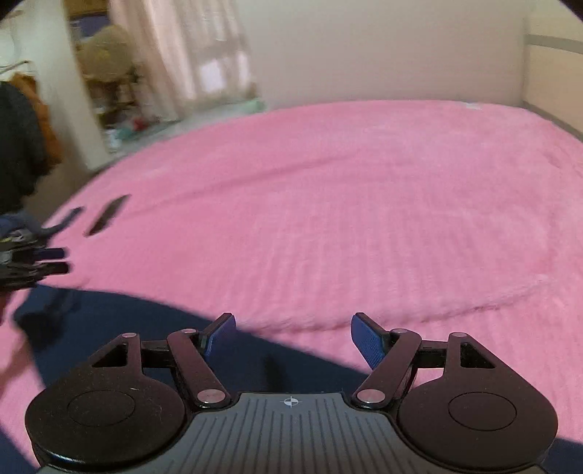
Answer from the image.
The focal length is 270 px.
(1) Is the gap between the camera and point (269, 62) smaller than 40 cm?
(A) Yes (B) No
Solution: (B)
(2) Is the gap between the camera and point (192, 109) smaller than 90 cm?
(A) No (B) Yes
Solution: (A)
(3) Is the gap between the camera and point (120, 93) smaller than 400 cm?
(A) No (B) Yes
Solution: (B)
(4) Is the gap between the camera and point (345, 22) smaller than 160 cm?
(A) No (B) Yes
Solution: (B)
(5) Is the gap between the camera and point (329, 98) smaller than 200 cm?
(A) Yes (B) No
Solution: (A)
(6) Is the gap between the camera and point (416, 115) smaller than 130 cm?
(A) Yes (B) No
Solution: (A)
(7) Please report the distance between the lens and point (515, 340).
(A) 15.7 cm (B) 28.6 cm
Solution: (A)
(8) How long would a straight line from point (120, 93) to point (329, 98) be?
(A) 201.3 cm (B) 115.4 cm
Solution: (A)
